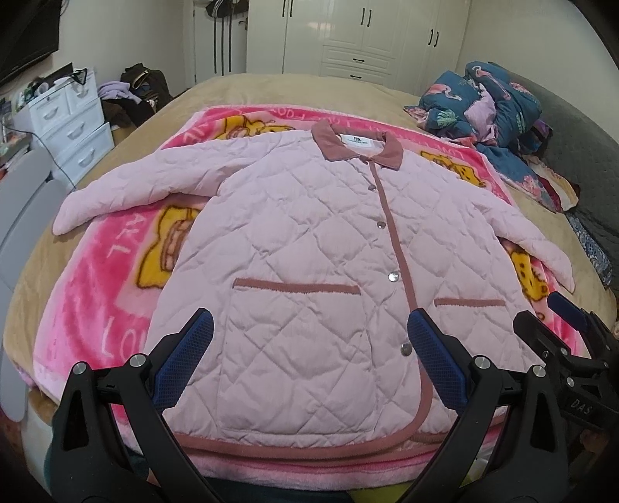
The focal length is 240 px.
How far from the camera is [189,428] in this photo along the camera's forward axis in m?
0.153

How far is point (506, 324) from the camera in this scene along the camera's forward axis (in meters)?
0.248

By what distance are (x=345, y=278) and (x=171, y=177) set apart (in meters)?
0.341

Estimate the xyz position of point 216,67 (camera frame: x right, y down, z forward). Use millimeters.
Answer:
(-1259, -2426, 2361)

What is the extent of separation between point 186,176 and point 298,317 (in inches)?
12.35

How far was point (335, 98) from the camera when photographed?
3.223 feet

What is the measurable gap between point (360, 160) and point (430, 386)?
457 millimetres

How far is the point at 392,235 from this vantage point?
1.161 feet

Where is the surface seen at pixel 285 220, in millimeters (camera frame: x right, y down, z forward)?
(-34, -39, 347)

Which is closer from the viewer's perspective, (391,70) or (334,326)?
(334,326)

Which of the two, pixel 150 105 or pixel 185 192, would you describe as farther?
pixel 150 105

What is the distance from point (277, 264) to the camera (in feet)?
0.949

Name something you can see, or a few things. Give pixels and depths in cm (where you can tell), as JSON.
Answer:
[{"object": "pink cartoon blanket", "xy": [96, 279]}, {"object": "bed", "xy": [271, 89], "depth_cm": 100.4}]

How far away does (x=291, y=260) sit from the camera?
296mm

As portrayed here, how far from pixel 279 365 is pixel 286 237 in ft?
0.562

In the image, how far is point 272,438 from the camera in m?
0.163

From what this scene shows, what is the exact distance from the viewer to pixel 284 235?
324mm

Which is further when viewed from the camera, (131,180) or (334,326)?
(131,180)
